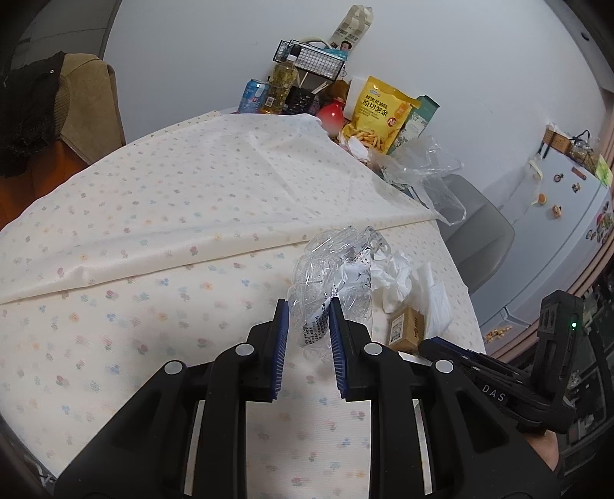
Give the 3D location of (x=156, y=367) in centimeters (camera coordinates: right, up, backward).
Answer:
(-10.3, -8.3, -12.2)

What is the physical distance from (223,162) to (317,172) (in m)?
0.197

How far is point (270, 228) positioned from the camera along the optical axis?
0.790 feet

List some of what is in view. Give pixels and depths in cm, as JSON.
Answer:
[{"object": "bench", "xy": [115, 307], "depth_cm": 13.3}]

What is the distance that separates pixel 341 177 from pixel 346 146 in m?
0.277

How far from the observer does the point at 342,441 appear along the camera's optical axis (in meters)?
0.134

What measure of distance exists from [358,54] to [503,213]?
3.676ft

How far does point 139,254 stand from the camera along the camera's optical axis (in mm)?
155

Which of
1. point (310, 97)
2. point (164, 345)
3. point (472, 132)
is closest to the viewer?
point (164, 345)

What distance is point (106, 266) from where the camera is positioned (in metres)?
0.136

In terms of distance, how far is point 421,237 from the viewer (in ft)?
1.545

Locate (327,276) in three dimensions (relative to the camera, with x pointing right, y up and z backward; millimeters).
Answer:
(11, -16, -121)

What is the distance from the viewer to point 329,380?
0.172 m

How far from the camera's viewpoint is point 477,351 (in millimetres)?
276

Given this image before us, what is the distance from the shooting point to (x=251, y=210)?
28.5 centimetres

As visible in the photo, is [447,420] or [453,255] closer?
[447,420]

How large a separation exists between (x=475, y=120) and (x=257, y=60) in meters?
1.048

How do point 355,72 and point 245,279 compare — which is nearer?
point 245,279
